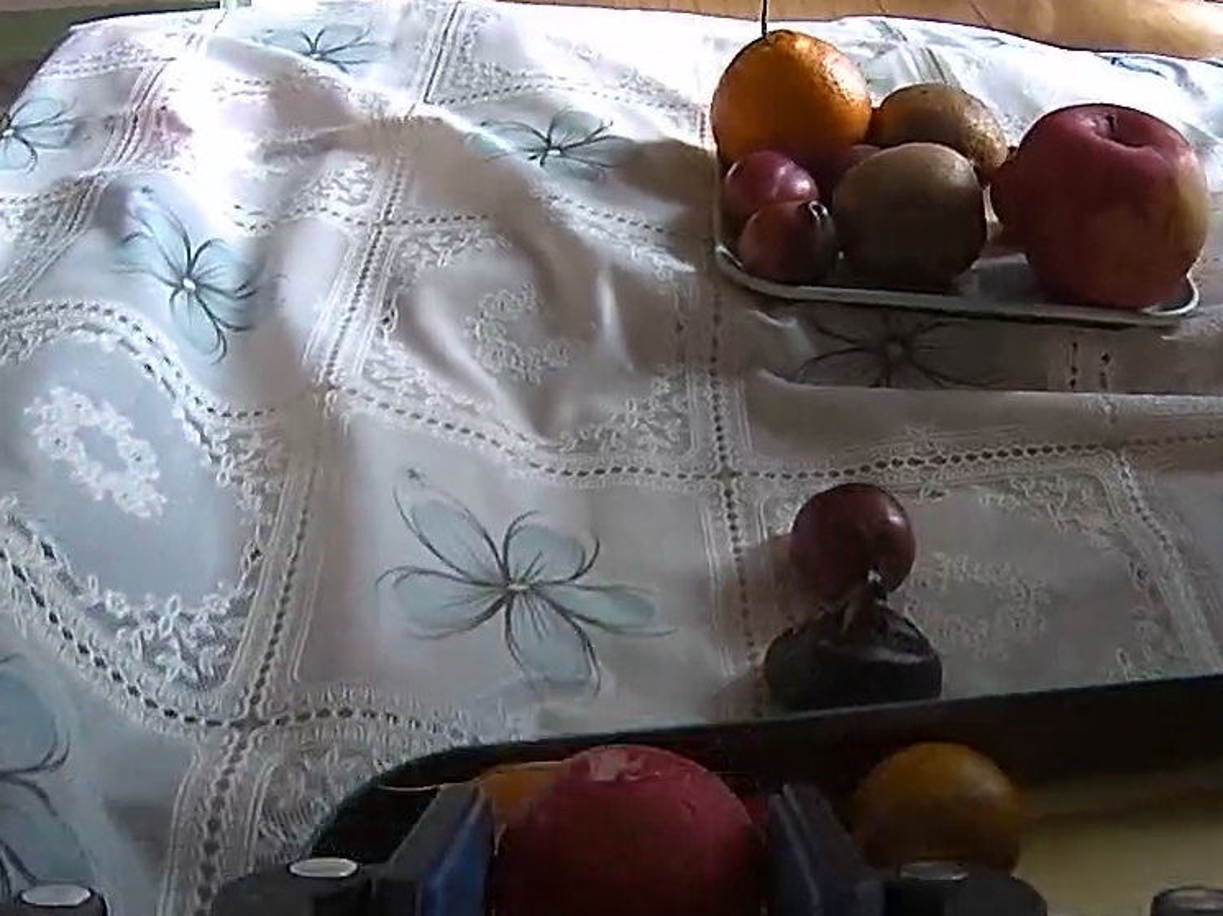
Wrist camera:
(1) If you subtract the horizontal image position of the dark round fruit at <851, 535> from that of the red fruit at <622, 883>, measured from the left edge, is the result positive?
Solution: no
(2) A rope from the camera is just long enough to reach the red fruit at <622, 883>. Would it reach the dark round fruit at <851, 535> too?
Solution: no
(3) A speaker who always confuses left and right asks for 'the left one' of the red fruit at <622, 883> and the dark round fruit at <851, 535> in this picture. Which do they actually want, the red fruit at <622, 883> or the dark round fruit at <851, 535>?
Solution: the dark round fruit
